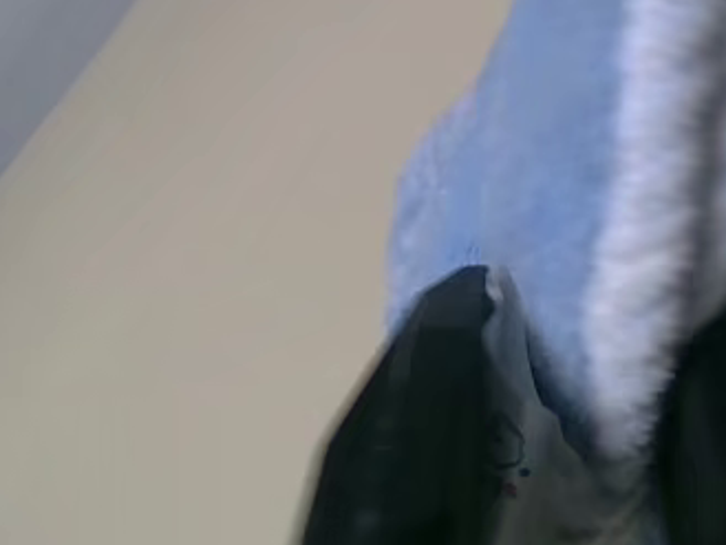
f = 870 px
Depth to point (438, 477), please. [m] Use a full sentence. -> Seen from the camera, point (438, 477) lies at a depth of 0.088 m.
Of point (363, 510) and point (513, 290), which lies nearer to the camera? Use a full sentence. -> Of point (363, 510) and point (513, 290), the one in front from the camera's view is point (363, 510).
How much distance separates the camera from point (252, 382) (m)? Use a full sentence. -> In this image, the depth of point (252, 382) is roughly 0.335 m.
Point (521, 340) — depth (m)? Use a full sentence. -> From the viewpoint of this photo, point (521, 340) is 0.110 m away.
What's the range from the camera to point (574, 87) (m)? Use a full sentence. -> Looking through the camera, point (574, 87) is about 0.112 m away.
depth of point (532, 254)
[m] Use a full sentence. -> From the viewpoint of this photo, point (532, 254) is 0.113 m away.
